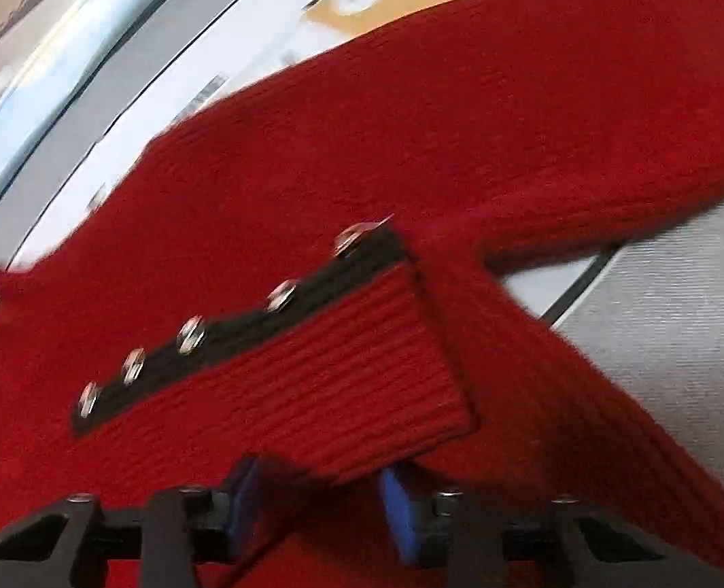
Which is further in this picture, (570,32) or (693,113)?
(570,32)

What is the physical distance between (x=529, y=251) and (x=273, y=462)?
0.354ft

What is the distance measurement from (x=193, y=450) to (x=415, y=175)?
12.9 cm

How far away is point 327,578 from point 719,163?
18.6 cm

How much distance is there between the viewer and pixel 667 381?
140 millimetres

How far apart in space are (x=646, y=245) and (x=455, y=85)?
3.95 inches

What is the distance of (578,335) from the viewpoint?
0.158 m

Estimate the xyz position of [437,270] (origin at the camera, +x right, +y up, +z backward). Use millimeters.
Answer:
(25, 8, -167)

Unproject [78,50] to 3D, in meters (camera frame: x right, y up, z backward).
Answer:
(-0.263, 0.243, -0.394)

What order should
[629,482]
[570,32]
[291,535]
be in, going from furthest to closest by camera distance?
[570,32] > [291,535] > [629,482]

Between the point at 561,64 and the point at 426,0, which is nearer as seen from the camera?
the point at 561,64

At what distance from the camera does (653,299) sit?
152 millimetres

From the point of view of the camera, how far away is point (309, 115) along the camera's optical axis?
0.733 feet

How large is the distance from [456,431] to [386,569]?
0.141 feet

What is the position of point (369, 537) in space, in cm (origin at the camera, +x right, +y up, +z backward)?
(0.3, -6.7, -13.0)

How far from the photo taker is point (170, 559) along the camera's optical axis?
0.065 m

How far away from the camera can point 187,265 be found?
0.218m

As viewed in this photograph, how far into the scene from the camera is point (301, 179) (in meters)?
0.212

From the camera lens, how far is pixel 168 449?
0.166m

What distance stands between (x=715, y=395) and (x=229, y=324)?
0.173 metres

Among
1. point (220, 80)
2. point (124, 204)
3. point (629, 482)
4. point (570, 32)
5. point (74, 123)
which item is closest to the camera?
point (629, 482)

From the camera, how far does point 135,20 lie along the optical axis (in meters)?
0.390

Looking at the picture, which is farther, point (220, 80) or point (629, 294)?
point (220, 80)
